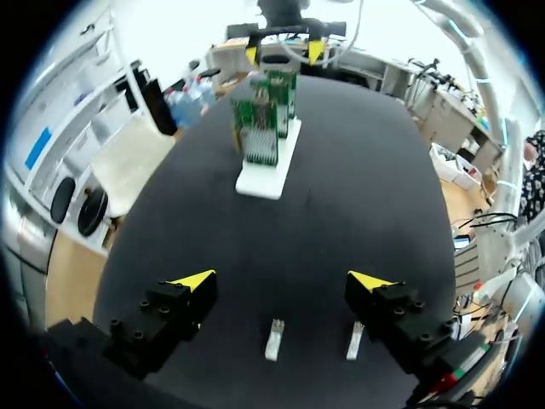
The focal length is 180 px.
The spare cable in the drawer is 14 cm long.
Which is nearest the camera out of the surface at column 360, row 80 and the surface at column 243, row 300? Answer: The surface at column 243, row 300.
quick q: the surface at column 392, row 181 farther from cam than the surface at column 386, row 123? Write 1 for yes and 0 for no. Answer: 0
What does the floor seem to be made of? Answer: Wood or wood-look material
distance camera the surface at column 399, row 155
Measure in mm. Answer: About 357 mm.
Estimate the distance between the camera and the white holder located at column 268, row 175. Measure in mm. Answer: About 312 mm.
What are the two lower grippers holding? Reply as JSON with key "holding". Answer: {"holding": null}
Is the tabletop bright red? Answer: No, it's black.
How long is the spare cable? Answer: 14 cm
